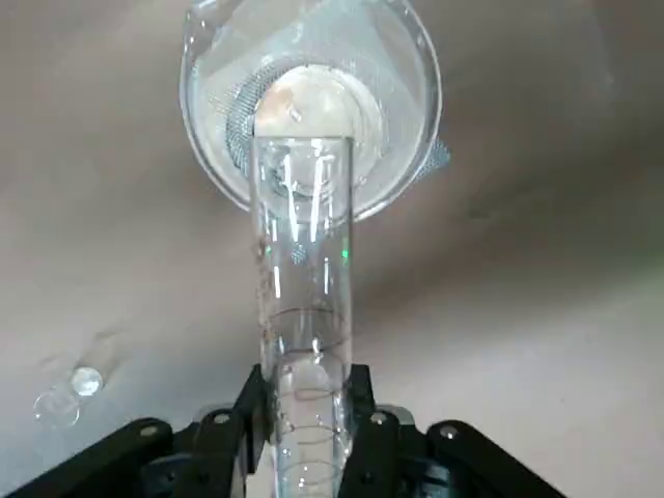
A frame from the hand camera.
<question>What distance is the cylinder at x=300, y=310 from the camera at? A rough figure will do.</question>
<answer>~131 mm.</answer>
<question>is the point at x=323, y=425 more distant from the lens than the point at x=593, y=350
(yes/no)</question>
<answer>No.</answer>
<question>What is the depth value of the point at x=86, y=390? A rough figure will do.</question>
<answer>~409 mm.</answer>
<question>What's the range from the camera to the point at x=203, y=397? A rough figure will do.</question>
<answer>~421 mm.</answer>
